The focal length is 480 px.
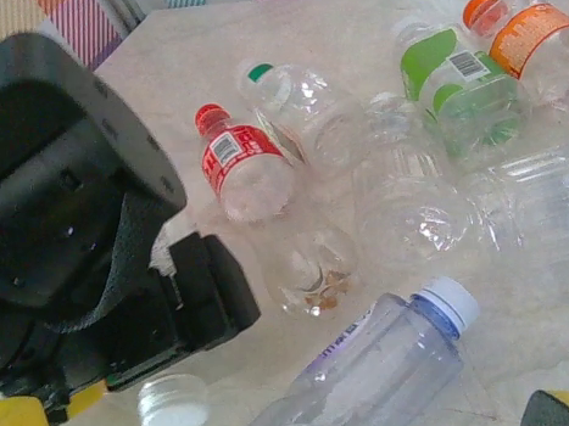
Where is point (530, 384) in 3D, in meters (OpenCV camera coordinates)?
(0.129, 0.090, 0.246)

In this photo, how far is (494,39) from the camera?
0.36m

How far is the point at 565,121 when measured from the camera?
333mm

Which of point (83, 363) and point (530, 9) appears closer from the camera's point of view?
point (83, 363)

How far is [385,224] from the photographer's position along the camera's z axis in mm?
282

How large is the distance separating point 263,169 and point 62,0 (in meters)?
0.56

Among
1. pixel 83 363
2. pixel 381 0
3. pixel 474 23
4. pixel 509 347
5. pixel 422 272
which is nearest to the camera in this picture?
pixel 83 363

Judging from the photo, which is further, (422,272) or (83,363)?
(422,272)

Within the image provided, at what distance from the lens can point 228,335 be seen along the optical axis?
23.4 centimetres

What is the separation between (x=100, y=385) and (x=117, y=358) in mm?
87

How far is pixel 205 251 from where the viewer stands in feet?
0.84

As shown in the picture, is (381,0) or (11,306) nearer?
(11,306)

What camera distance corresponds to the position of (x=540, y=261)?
11.31 inches

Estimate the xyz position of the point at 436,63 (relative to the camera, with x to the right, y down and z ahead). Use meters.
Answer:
(0.108, -0.106, 0.347)

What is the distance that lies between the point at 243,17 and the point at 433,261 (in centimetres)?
46.5

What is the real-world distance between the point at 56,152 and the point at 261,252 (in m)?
0.25

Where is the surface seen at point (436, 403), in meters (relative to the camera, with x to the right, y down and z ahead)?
(0.083, 0.104, 0.256)

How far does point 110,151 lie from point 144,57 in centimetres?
59.4

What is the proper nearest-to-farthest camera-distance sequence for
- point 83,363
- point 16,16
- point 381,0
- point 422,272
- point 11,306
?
1. point 11,306
2. point 83,363
3. point 422,272
4. point 381,0
5. point 16,16

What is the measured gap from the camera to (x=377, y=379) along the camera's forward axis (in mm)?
238

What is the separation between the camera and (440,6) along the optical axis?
49.3 cm

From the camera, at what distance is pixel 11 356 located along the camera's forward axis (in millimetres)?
169

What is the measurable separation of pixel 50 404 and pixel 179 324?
0.07 m
